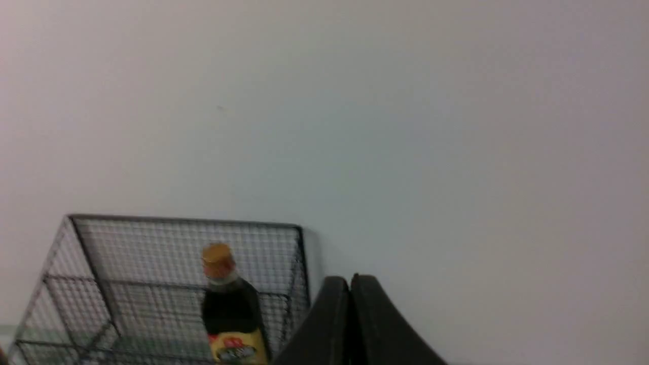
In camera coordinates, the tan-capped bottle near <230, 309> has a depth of 52 cm.
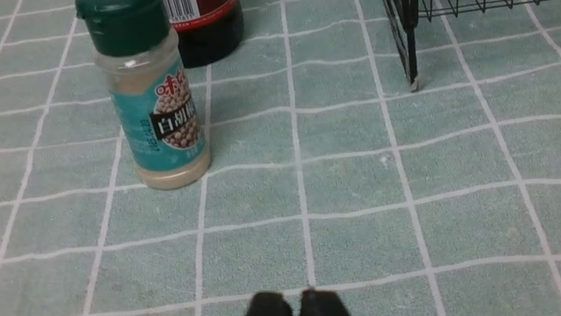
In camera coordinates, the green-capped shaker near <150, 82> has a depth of 31 cm.
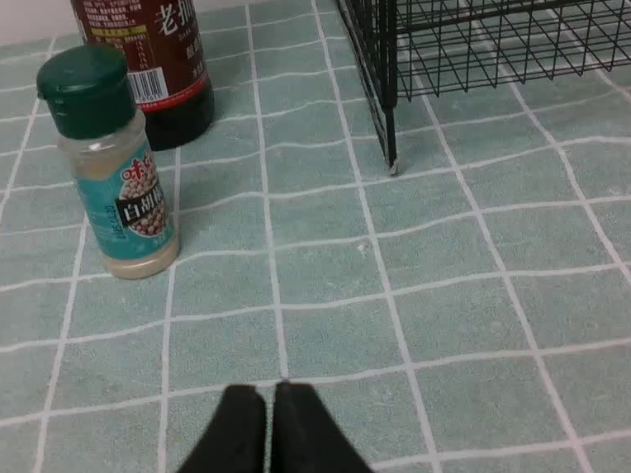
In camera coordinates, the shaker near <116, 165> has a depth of 30 cm.
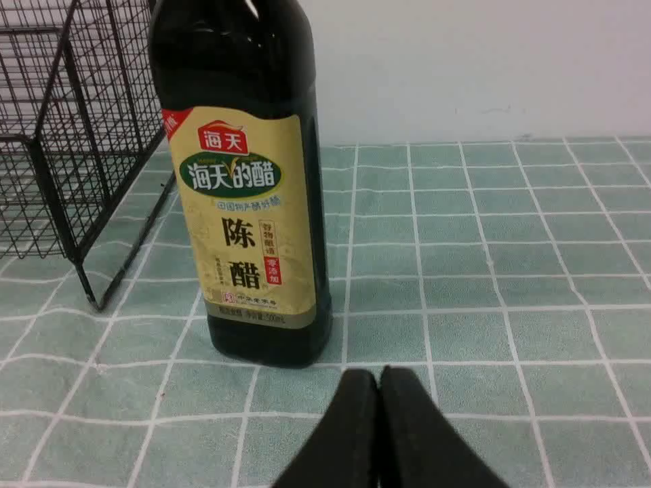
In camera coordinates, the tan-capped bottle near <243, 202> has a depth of 27 cm.
